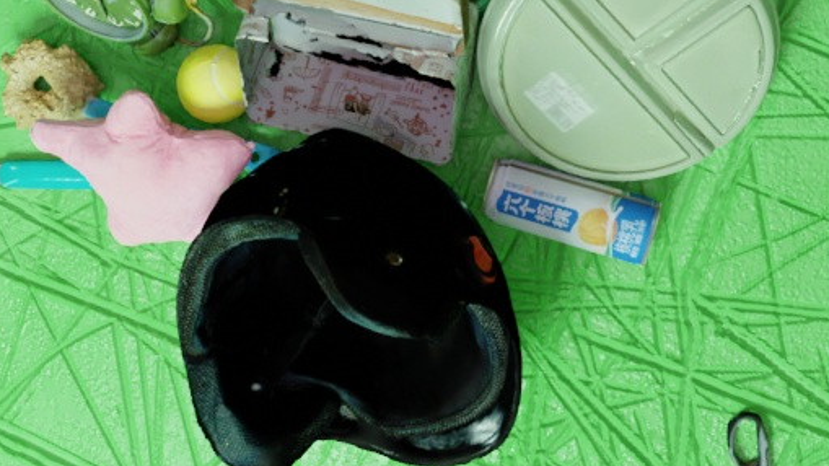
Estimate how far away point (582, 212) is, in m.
1.155
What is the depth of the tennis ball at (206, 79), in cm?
122.7
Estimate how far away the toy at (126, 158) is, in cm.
121.0
